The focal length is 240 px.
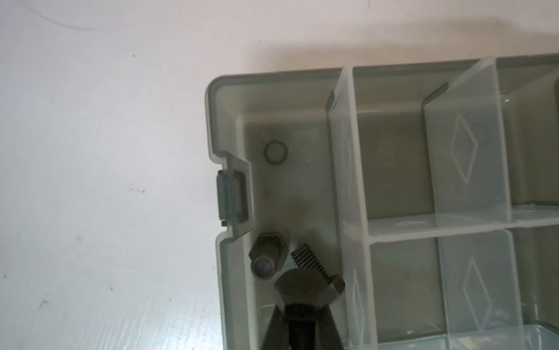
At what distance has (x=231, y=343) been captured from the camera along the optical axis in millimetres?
107

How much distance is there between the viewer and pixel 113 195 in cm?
16.5

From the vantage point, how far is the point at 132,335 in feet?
0.516

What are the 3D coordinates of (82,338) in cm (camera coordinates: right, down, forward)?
(-12.2, 9.6, 15.9)

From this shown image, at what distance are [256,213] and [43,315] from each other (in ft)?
0.474

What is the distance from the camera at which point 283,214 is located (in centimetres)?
15.5

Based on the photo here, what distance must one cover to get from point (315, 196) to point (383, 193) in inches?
1.77

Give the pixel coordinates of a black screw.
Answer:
(303, 288)

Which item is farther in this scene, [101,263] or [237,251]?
[101,263]

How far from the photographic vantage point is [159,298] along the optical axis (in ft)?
0.518

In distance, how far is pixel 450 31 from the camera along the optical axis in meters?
0.159

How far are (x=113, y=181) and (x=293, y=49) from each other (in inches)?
5.72

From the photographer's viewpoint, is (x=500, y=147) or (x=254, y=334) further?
(x=254, y=334)

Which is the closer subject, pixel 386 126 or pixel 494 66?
pixel 494 66

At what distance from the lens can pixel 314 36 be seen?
0.541 ft

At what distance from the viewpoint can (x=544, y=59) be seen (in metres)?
0.108

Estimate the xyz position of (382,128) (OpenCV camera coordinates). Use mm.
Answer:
(70, -30, 154)

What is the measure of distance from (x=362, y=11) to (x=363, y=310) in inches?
7.03
